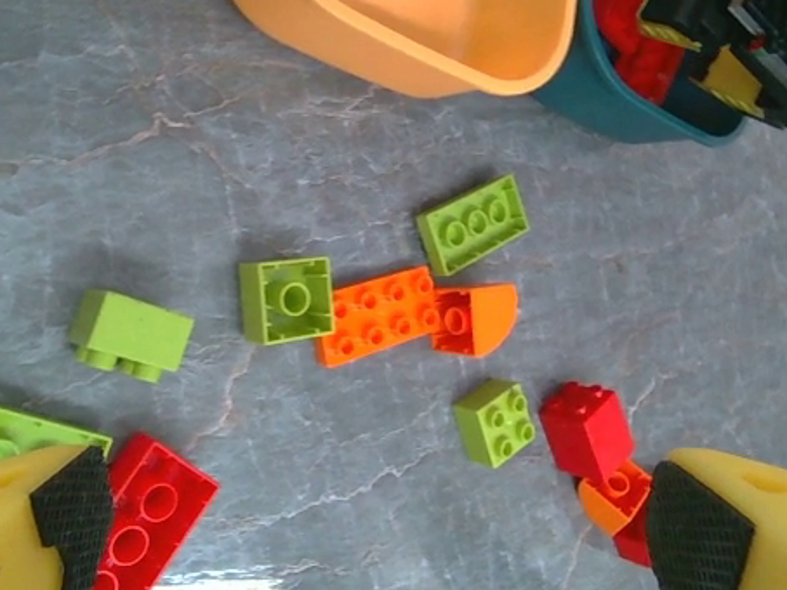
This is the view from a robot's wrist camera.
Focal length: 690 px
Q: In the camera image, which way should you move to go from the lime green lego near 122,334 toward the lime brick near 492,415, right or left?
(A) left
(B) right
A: B
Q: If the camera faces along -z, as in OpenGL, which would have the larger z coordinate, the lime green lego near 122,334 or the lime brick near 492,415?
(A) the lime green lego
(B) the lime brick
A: A
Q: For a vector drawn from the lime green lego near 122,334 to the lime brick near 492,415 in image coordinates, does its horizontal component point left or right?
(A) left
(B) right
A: B
